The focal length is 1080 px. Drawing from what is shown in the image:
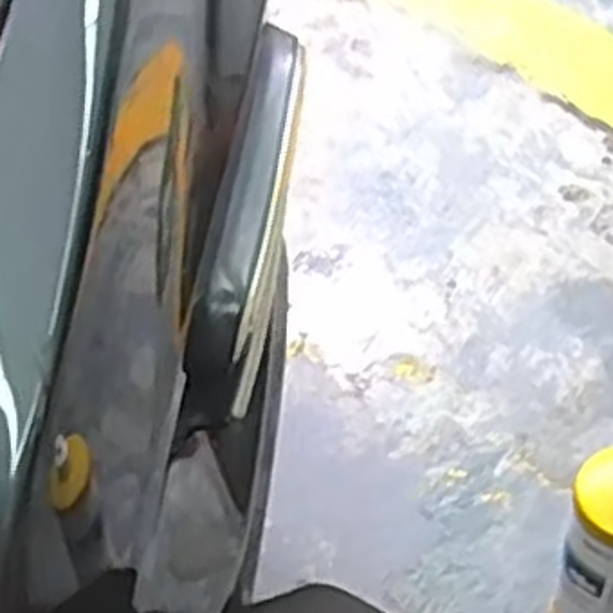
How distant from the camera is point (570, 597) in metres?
0.79

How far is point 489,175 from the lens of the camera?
4.184ft

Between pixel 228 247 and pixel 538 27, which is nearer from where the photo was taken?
pixel 228 247

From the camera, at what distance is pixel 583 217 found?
4.013 ft

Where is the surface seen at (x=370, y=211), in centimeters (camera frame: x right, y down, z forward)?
(7.4, -10.6, 125.2)

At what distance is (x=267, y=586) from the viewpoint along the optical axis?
36.21 inches

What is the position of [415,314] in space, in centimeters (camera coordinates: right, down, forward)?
(11.4, 0.9, 113.4)

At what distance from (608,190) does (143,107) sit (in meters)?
0.81

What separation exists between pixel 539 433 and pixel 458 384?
0.10 meters

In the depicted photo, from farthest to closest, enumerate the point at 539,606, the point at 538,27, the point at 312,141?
the point at 538,27 → the point at 312,141 → the point at 539,606

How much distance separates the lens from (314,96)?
135.1 cm

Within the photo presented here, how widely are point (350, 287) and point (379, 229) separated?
3.77 inches

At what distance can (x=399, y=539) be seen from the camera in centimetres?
94.2

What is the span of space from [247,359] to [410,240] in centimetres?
61.6

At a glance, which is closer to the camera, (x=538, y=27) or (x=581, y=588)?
(x=581, y=588)

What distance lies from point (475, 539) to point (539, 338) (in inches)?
9.92

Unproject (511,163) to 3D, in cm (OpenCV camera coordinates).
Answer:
(24.1, -16.7, 128.6)

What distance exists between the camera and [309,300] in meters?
1.15

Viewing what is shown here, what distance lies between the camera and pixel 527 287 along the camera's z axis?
45.04 inches

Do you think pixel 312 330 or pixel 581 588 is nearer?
pixel 581 588

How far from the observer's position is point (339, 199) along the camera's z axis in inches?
49.85

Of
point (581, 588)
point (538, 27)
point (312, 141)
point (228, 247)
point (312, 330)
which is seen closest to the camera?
point (228, 247)

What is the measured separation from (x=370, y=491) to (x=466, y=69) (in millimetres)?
641
